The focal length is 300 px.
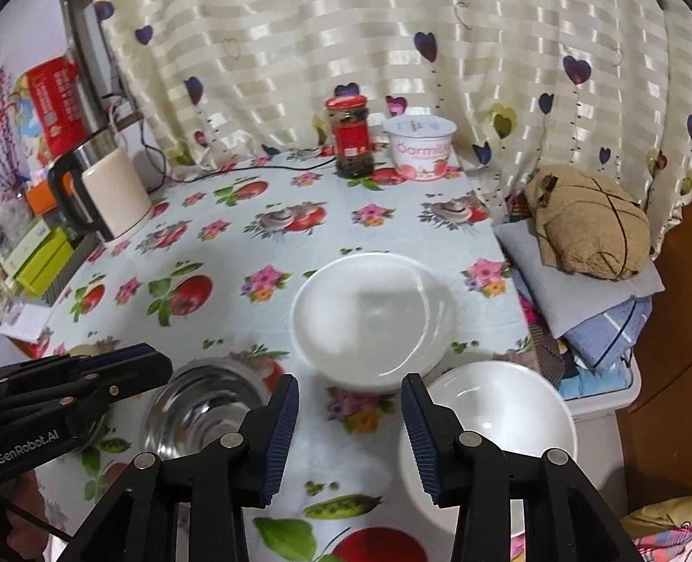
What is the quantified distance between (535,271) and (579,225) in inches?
5.10

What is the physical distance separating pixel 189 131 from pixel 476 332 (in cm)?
69.3

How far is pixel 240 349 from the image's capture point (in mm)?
276

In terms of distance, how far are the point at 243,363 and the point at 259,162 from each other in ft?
1.603

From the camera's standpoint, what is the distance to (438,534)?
14.4 cm

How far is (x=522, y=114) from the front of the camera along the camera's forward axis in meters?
0.437

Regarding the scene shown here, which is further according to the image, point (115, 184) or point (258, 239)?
point (115, 184)

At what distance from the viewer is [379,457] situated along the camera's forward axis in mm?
192

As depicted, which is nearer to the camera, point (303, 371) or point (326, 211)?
point (303, 371)

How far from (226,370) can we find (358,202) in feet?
0.980

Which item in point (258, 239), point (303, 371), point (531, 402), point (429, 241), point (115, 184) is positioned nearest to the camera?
point (531, 402)

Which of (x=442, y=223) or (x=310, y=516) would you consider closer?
(x=310, y=516)

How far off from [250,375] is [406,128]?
40.6 centimetres

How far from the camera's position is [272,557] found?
5.61 inches

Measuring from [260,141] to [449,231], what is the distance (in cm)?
45.6

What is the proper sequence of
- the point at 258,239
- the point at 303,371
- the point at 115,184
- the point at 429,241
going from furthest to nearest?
1. the point at 115,184
2. the point at 258,239
3. the point at 429,241
4. the point at 303,371

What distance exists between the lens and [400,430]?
20.4 centimetres

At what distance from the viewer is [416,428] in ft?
0.281

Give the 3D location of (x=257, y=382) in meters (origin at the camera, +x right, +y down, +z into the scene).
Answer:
(-0.065, 0.074, 0.206)

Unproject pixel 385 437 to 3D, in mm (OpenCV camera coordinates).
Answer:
(30, 117, 202)

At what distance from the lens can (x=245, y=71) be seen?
44.4cm

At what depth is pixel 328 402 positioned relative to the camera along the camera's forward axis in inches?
9.02

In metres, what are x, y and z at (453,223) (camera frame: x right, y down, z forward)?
(0.137, -0.075, 0.366)
